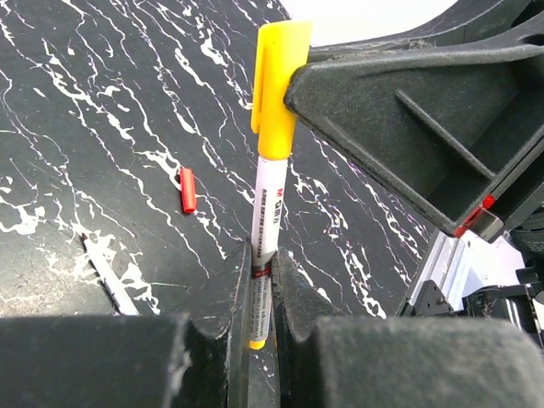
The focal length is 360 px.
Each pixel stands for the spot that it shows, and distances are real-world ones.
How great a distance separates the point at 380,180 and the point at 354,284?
13.55 inches

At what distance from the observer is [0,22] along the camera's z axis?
299 millimetres

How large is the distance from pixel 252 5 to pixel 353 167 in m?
0.29

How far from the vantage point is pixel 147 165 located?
0.33m

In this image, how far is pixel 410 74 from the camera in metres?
0.11

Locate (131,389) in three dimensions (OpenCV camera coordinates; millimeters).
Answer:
(-12, 16, 31)

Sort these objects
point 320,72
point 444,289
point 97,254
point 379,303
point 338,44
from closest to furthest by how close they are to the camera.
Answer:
1. point 320,72
2. point 338,44
3. point 97,254
4. point 379,303
5. point 444,289

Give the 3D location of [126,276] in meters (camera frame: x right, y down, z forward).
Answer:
(-0.114, 0.057, 0.279)

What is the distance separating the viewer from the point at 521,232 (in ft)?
0.63

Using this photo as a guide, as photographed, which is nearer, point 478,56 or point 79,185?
point 478,56

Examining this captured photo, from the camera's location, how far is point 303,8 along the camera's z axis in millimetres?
643

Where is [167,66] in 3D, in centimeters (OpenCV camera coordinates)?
(-11.6, -15.1, 39.7)

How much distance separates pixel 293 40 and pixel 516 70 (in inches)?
3.27

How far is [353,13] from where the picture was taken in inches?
23.82

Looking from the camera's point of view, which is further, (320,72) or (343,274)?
(343,274)

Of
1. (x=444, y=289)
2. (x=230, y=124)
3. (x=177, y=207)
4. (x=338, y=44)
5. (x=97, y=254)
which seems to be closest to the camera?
(x=338, y=44)

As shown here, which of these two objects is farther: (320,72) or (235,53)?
(235,53)

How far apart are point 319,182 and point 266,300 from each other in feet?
1.13

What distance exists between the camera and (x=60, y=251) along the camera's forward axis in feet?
0.84

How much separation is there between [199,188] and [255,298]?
0.23 meters

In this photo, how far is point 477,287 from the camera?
642 millimetres

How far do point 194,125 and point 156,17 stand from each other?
0.14 m

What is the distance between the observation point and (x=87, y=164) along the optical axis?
297 mm
